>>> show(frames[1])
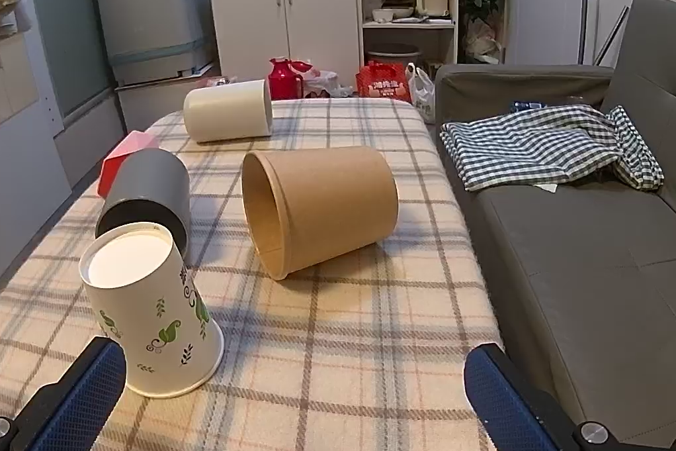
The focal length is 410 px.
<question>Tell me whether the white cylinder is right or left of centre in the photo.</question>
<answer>left</answer>
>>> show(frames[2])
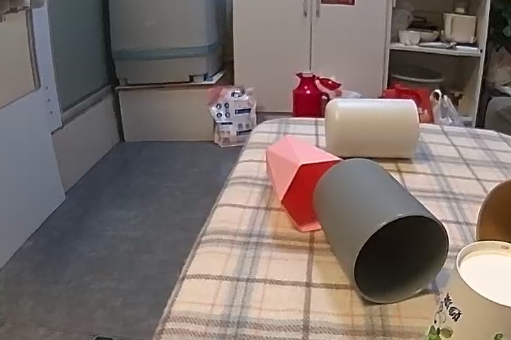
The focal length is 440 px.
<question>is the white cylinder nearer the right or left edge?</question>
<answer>right</answer>
